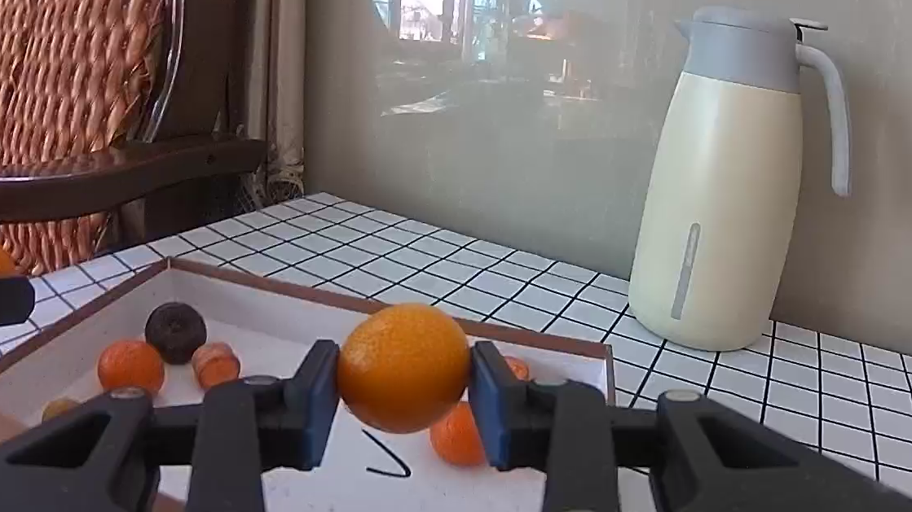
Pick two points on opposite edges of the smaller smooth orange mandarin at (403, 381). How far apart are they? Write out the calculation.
True size ≈ 2.9 cm
Edge pixels: (403, 304), (403, 434)
Size in pixels = 434 - 304 = 130 px
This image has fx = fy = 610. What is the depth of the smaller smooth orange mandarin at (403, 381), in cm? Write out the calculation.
Distance from the camera = focal length × true size / size in pixels = 610 × 2.9 / 130 = 13.6 cm
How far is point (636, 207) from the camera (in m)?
0.597
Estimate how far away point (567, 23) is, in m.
0.601
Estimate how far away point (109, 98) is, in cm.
72.8
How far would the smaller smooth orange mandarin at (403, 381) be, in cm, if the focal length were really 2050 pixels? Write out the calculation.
Distance from the camera = focal length × true size / size in pixels = 2050 × 2.9 / 130 = 45.7 cm
